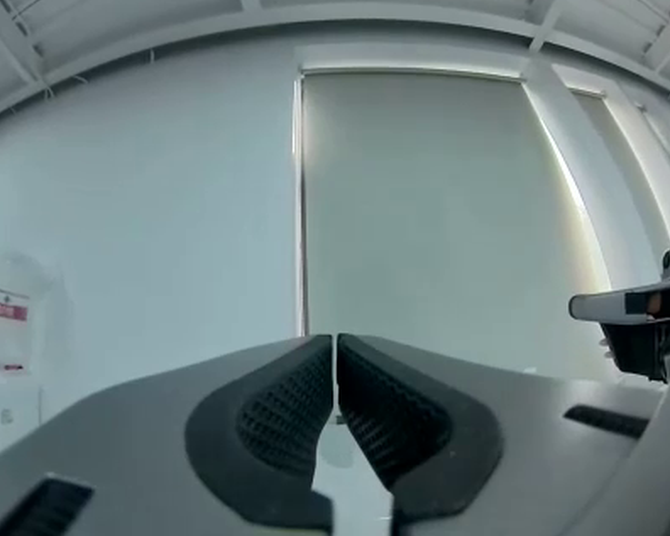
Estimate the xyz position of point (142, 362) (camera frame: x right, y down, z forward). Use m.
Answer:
(-0.716, 0.390, 0.841)

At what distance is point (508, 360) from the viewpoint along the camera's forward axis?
3.377 feet

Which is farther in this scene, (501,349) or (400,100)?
(400,100)

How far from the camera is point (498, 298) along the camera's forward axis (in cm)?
109.2

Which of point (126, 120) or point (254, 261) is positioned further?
point (126, 120)

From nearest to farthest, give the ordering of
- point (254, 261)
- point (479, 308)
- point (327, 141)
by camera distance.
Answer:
1. point (254, 261)
2. point (479, 308)
3. point (327, 141)

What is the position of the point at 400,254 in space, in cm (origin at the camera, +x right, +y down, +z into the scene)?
(29.2, -5.6, 113.0)

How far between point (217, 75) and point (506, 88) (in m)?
2.08

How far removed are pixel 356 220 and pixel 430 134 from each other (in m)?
0.72

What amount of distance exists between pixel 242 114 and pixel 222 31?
0.77m

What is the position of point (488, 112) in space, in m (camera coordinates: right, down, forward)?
(1.040, -0.994, 1.340)

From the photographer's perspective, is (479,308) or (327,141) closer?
(479,308)

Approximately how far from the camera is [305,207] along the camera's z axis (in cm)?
117.1

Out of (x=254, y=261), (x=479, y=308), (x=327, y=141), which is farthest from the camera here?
(x=327, y=141)

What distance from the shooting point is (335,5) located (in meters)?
1.04

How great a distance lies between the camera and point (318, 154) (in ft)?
4.06

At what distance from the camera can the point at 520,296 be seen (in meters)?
1.09

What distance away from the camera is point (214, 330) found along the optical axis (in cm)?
87.6

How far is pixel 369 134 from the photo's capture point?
1.27 meters

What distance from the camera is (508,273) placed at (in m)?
1.12

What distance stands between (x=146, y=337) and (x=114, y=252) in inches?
16.51

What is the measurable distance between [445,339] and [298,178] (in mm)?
1000

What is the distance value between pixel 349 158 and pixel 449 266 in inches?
28.87
